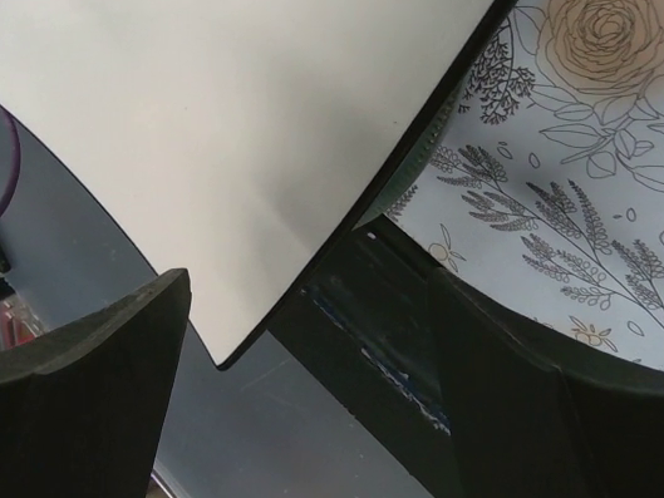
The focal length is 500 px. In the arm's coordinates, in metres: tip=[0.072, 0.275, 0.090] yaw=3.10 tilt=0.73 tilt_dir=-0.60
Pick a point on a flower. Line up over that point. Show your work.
Flower: at (621, 24)
Going straight down, the gripper lands at: (423, 190)
Error right in the picture ≈ 0.054 m
Error up in the picture ≈ 0.069 m
Picture right, in the arm's axes = (cos(yaw), sin(yaw)) = (cos(3.10), sin(3.10)) = (-0.999, 0.042)
Picture up, in the arm's axes = (-sin(yaw), cos(yaw)) = (-0.042, -0.999)
Move = error right · picture right + error up · picture up = 0.054 · (-0.999, 0.042) + 0.069 · (-0.042, -0.999) = (-0.057, -0.067) m
New position = tip + move = (0.072, 0.275) + (-0.057, -0.067) = (0.015, 0.208) m
Distance to move = √((-0.057)² + (-0.067)²) = 0.088 m
Lined up before the move (within 0.02 m)? 0.088 ≥ 0.02, so no
